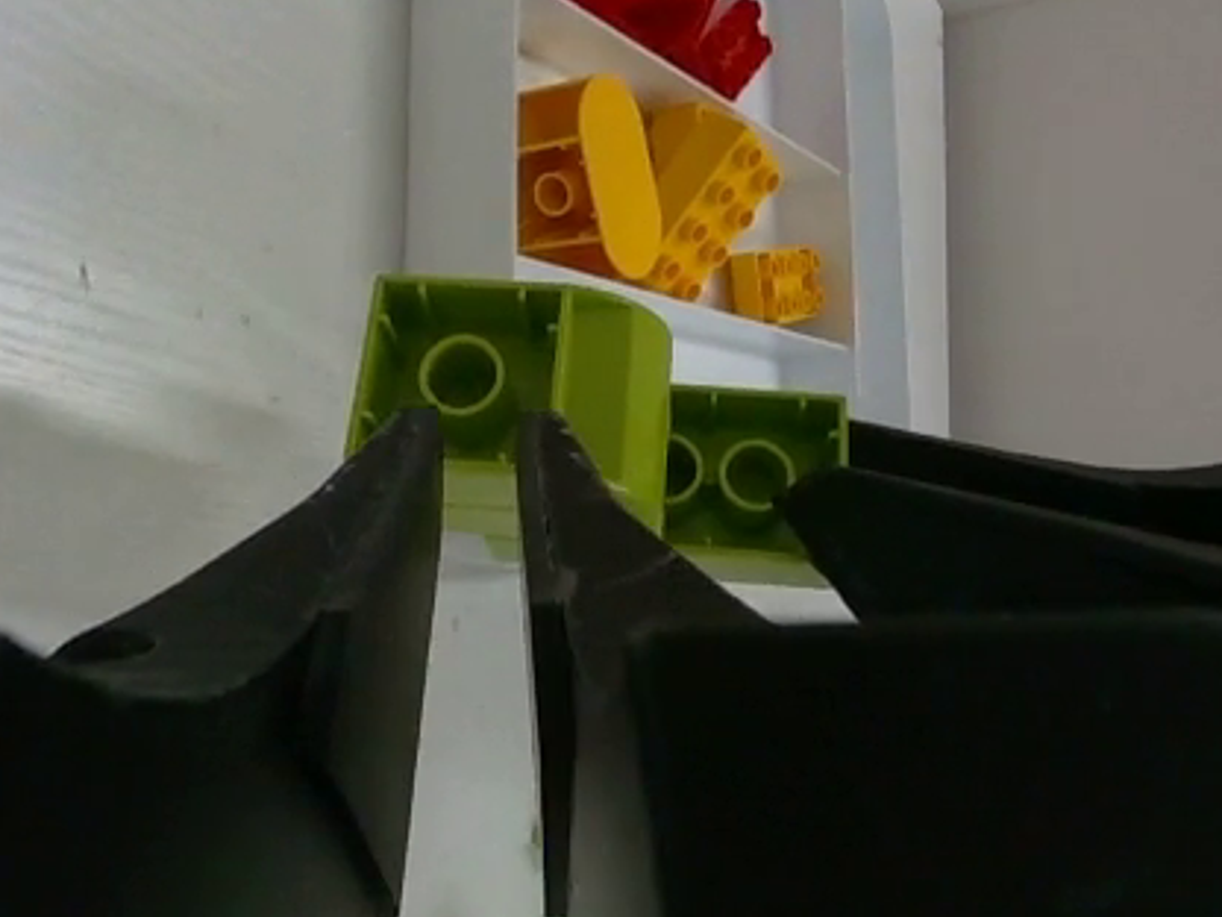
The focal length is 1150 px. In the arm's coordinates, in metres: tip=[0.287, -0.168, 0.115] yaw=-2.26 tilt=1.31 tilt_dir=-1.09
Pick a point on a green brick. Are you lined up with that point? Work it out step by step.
Green brick: pixel (489, 351)
Going straight down, the gripper lands at: (2, 468)
Offset right in the picture ≈ 0.021 m
Offset up in the picture ≈ 0.015 m
Picture right, in the arm's axes = (cos(yaw), sin(yaw)) = (cos(-2.26), sin(-2.26)) = (-0.636, -0.772)
Picture up, in the arm's axes = (-sin(yaw), cos(yaw)) = (0.772, -0.636)
Move = offset right · picture right + offset up · picture up = 0.021 · (-0.636, -0.772) + 0.015 · (0.772, -0.636) = (-0.002, -0.026) m
New position = tip + move = (0.287, -0.168) + (-0.002, -0.026) = (0.285, -0.194) m
Distance to move = √((-0.002)² + (-0.026)²) = 0.026 m
Lined up (within 0.02 m)? 0.026 ≥ 0.02, so no
